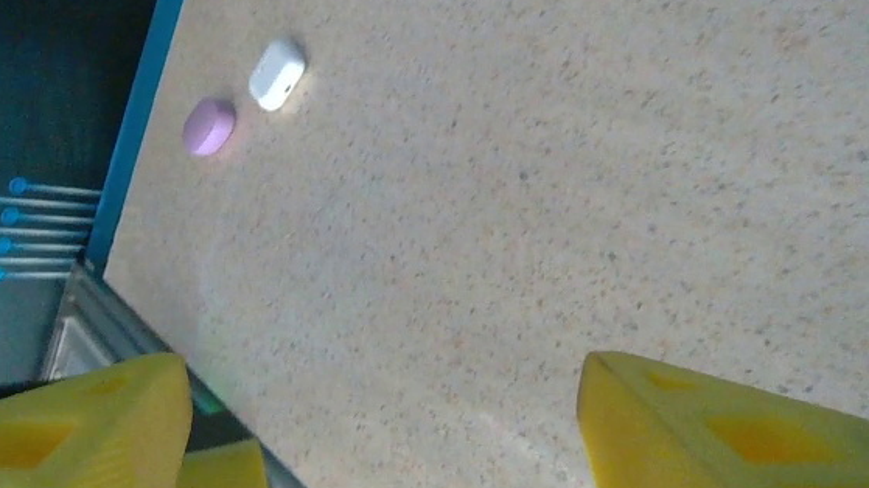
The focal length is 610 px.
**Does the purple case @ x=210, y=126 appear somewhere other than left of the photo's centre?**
no

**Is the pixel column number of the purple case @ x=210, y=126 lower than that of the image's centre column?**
yes

